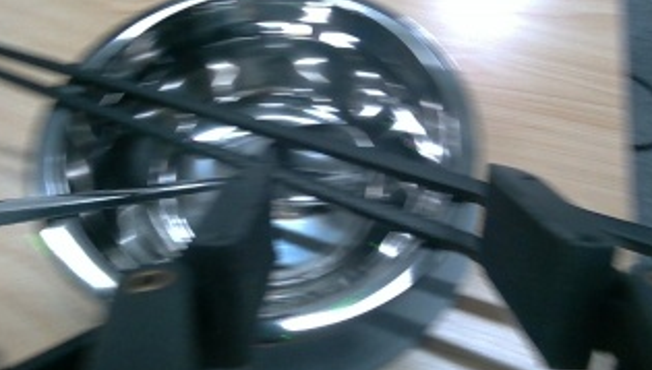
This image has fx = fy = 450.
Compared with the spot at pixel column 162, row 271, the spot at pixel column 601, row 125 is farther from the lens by 13.4 cm.
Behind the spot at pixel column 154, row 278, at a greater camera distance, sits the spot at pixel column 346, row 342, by 8.3 cm.
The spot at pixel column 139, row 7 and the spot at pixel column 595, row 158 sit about 24.1 cm from each other.
